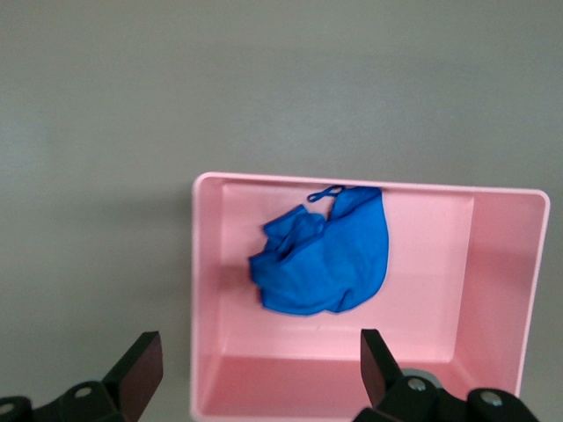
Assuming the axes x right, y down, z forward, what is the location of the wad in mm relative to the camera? 47, 47, 373
